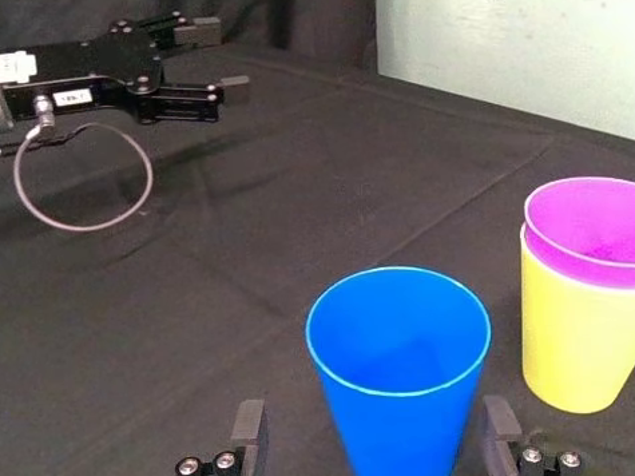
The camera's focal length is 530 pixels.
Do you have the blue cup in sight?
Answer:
Yes.
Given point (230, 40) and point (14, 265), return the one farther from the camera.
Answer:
point (230, 40)
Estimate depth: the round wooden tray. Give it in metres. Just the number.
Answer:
Can't see any round wooden tray.
